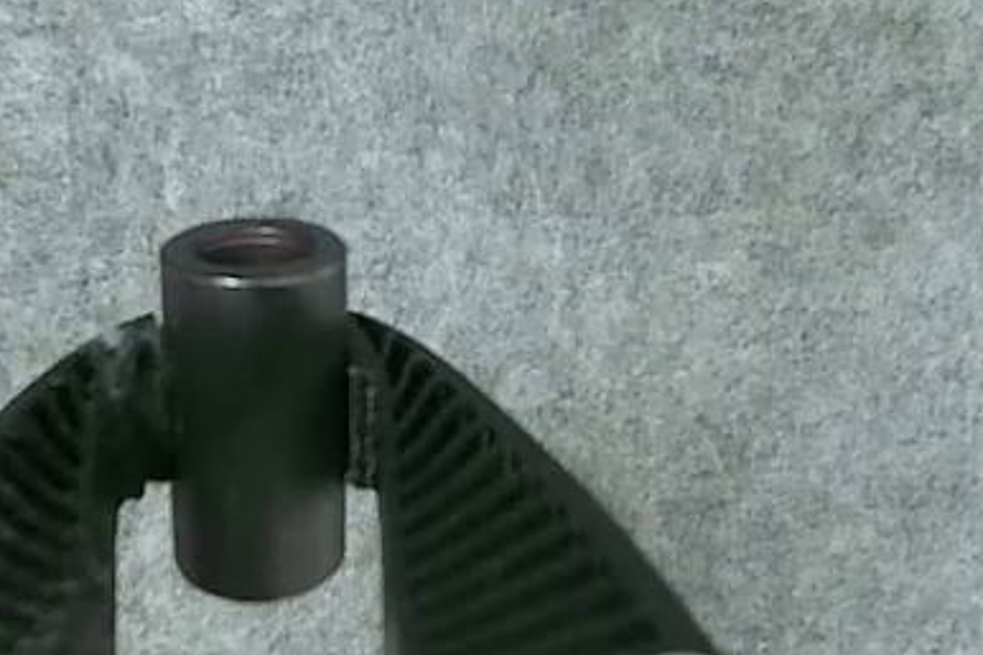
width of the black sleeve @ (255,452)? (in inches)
about 0.8 inches
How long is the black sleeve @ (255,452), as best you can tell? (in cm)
about 4.4 centimetres
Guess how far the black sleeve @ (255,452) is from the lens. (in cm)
about 12.6 centimetres
